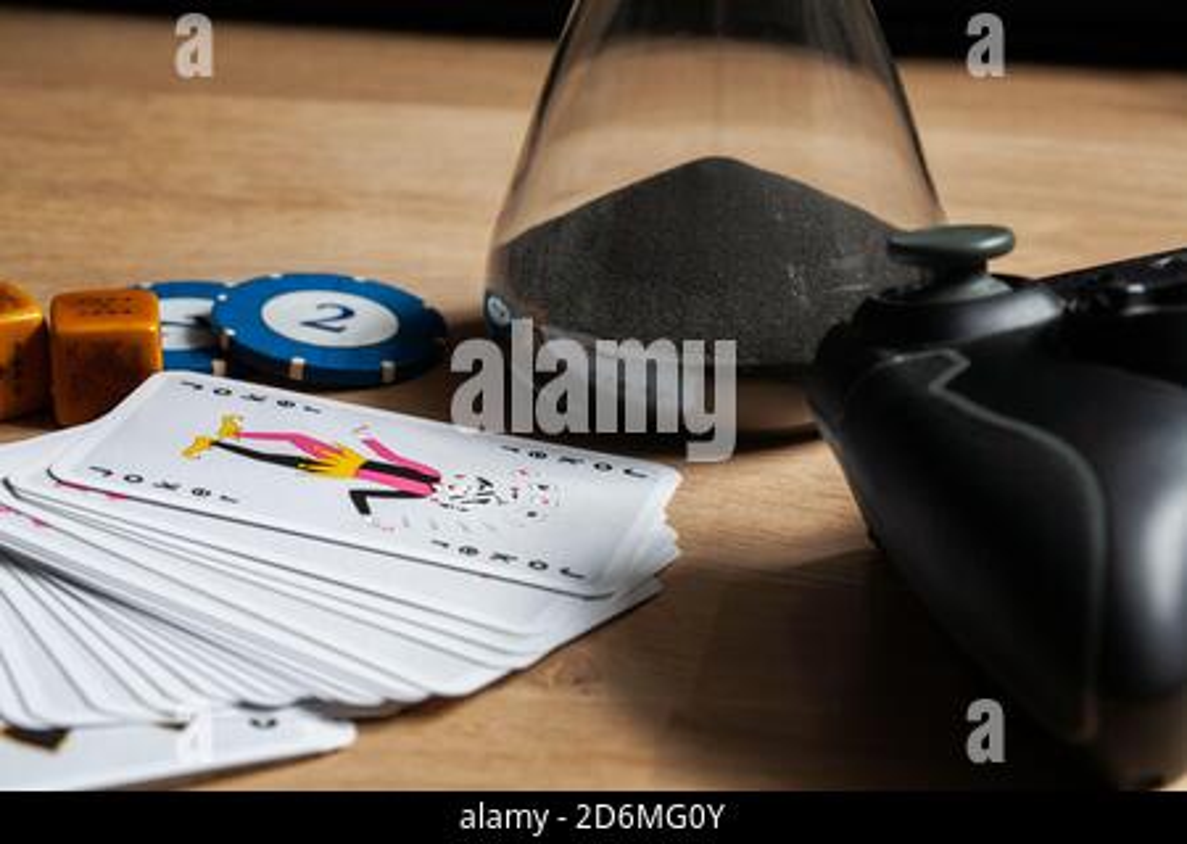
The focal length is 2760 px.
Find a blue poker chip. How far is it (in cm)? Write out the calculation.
Location: (328, 331)
Endpoints: (212, 320), (444, 341)
Apparent size = √((444 - 212)² + (341 - 320)²) = 233 px
Physical size ≈ 3.9 cm
Depth = focal length · physical size / apparent size = 2760 · 3.9 / 233 = 46.2 cm
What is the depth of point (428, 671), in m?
0.368
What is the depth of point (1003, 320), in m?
0.374
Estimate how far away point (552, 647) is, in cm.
37.8
